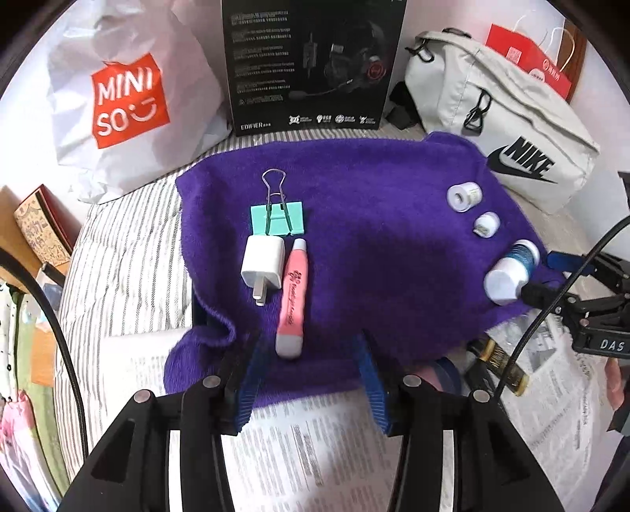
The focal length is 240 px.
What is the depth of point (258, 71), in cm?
20.3
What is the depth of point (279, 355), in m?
0.144
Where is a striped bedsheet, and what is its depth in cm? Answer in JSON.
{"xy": [126, 252], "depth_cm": 19.1}
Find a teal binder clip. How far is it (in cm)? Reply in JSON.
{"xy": [278, 218], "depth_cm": 18.9}
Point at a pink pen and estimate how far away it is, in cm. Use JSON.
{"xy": [293, 294], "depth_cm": 16.0}
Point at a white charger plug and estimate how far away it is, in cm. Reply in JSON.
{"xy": [263, 267], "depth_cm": 15.3}
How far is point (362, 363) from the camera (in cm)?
9.8
